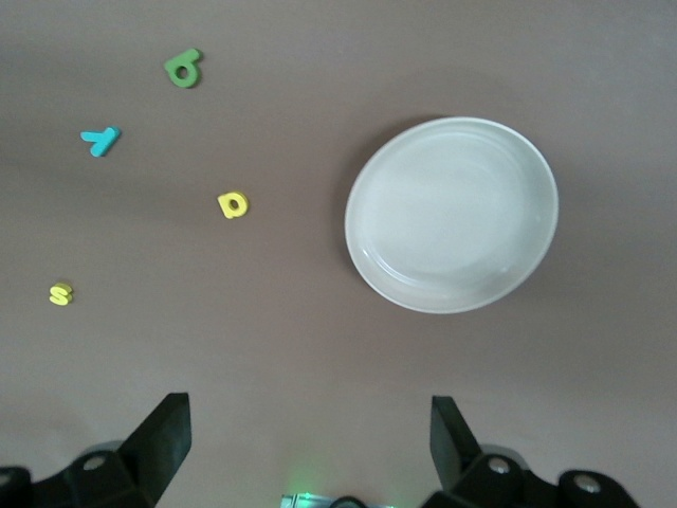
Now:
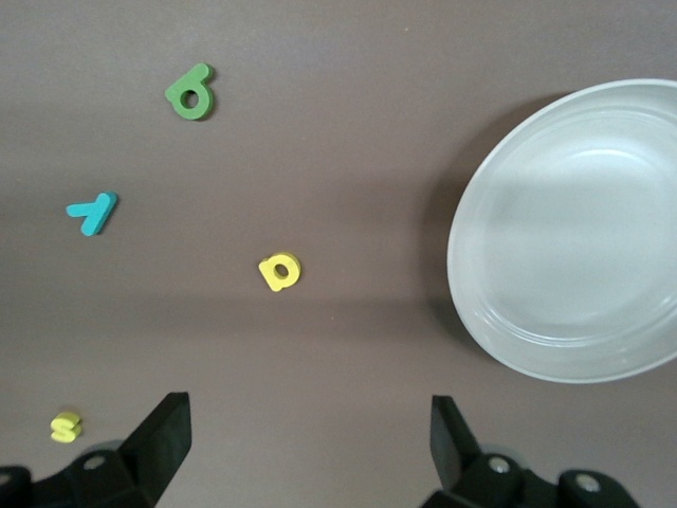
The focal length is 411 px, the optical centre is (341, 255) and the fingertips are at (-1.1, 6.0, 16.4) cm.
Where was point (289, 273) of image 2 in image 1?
[239, 206]
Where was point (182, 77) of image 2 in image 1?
[178, 56]
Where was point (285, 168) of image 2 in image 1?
[244, 133]
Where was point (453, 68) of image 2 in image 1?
[366, 85]
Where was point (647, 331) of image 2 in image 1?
[481, 284]
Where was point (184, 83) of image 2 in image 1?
[179, 60]
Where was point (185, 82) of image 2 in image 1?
[180, 60]
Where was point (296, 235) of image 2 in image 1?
[248, 180]
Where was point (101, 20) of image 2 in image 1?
[121, 2]
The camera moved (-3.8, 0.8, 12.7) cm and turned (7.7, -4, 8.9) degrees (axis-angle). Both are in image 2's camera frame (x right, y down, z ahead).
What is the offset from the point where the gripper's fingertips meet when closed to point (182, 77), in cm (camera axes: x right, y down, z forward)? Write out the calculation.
Same point in image 1: (178, 56)
Lens distortion: small
With the camera's turn undone = (178, 56) rotated by (-7.7, 4, -8.9) degrees = (195, 147)
Disparity in y = 147 - 77 = 70 px
Pixels from centre = 147 - 255 = -108 px
Depth = (focal length * move down - pixels from centre * move ahead) / disparity = (411 * 0.8 - (-108) * 12.7) / 70 = (328.8 - (-1371.6)) / 70 = 1700.4 / 70 = 24.3 cm
Right of the camera = (x - centre x) * depth / focal length = (182 - 341) * 24.3 / 411 = -9.4 cm
Down from the camera = (y - centre y) * depth / focal length = (77 - 255) * 24.3 / 411 = -10.5 cm
From the fingertips = (right, down, depth) - fingertips = (-9.4, -10.5, 24.3) - (-1.1, 6.0, 16.4) = (-8.3, -16.5, 7.9) cm
Would closing now pinch that exact spot? no
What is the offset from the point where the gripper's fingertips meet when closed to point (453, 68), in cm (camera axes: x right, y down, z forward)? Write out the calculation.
Same point in image 1: (366, 85)
Lens distortion: small
With the camera's turn undone = (366, 85) rotated by (-7.7, 4, -8.9) degrees = (372, 142)
Disparity in x = 372 - 453 = -81 px
Pixels from centre = 372 - 341 = 31 px
Depth = (focal length * move right - pixels from centre * move ahead) / disparity = (411 * (-3.8) - 31 * 12.7) / (-81) = (-1561.8 - 393.7) / (-81) = -1955.5 / (-81) = 24.1 cm
Right of the camera = (x - centre x) * depth / focal length = (453 - 341) * 24.1 / 411 = 6.6 cm
Down from the camera = (y - centre y) * depth / focal length = (68 - 255) * 24.1 / 411 = -11.0 cm
From the fingertips = (right, down, depth) - fingertips = (6.6, -11.0, 24.1) - (-1.1, 6.0, 16.4) = (7.7, -17.0, 7.7) cm
Would closing now pinch that exact spot? no
